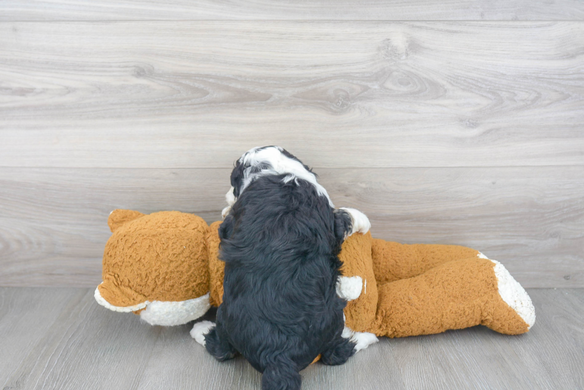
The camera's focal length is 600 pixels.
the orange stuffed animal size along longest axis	22.8 inches
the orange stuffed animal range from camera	32.5 inches
